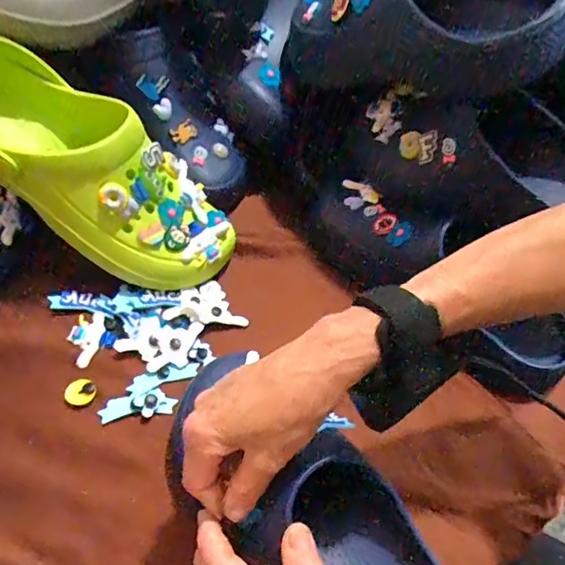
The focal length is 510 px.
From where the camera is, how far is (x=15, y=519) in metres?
0.385

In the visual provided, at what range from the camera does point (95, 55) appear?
1.748 feet

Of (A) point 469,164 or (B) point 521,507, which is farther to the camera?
(A) point 469,164

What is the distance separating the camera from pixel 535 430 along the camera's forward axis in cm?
43.1

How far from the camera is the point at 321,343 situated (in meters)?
0.282

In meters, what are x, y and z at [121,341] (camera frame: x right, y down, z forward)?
(-0.149, 0.057, 0.485)

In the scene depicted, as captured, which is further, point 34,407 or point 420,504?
point 34,407

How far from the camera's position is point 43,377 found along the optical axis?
1.524 ft

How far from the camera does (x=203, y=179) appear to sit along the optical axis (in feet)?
1.874

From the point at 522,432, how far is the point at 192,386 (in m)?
0.303

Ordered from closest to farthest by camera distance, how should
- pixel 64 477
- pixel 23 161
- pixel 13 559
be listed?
pixel 13 559, pixel 64 477, pixel 23 161

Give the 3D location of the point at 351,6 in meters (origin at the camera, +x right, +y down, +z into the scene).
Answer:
(0.064, -0.243, 0.486)

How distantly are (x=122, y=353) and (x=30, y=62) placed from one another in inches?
10.18

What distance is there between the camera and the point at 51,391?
1.497ft

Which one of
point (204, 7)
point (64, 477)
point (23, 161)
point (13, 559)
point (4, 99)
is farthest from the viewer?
point (204, 7)

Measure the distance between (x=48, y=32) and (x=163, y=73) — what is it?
10.3cm

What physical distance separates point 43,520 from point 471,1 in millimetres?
563

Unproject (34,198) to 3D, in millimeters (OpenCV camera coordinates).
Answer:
(-210, -68, 466)

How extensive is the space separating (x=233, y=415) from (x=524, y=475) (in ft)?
0.938

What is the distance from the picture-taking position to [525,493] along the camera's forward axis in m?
0.394

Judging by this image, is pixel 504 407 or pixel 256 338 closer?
pixel 504 407

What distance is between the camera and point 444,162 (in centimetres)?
45.9

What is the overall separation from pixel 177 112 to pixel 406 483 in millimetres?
436
